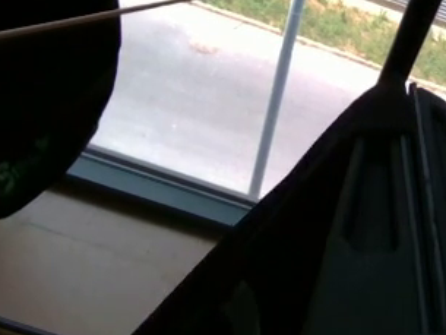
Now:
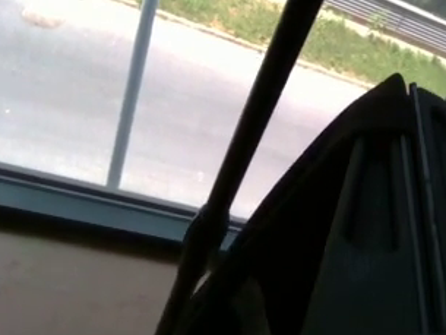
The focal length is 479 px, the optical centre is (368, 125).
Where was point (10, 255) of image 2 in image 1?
[171, 250]
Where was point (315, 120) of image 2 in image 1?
hidden
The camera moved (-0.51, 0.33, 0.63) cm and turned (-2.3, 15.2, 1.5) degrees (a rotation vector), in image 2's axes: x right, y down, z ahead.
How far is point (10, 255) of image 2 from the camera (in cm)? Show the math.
Same point in image 1: (171, 250)
Lens distortion: small
Without the rotation = (171, 250) rotated by (2.3, -15.2, -1.5) degrees = (7, 256)
Parallax in x = 7 - 10 = -3 px, too small to triangulate
Depth ~ 102.4 cm
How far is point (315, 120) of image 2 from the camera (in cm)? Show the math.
Same point in image 1: hidden, so can't triangulate
Depth ~ 135.5 cm
